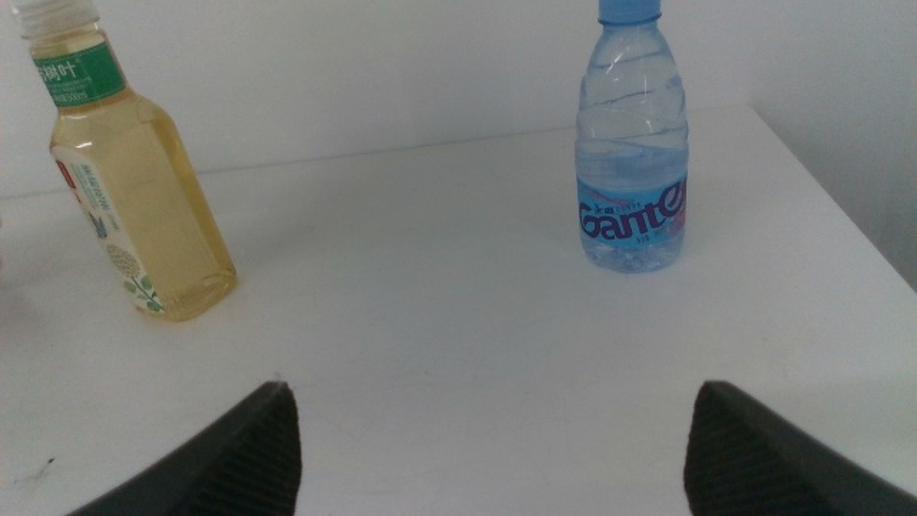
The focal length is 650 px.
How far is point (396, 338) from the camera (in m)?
0.384
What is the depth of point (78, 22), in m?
0.351
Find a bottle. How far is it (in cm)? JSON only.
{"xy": [119, 155], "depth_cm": 37.2}
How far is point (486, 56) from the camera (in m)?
0.579
